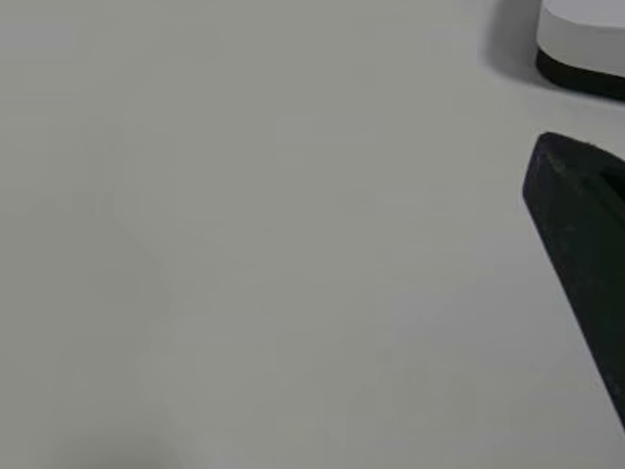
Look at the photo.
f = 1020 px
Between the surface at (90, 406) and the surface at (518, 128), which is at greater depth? surface at (518, 128)
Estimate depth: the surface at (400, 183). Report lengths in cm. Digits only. 29
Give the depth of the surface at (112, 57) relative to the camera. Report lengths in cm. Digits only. 32
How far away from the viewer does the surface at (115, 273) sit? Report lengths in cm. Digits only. 25
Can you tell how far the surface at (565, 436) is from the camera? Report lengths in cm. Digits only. 24
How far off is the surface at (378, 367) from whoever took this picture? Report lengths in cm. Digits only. 24
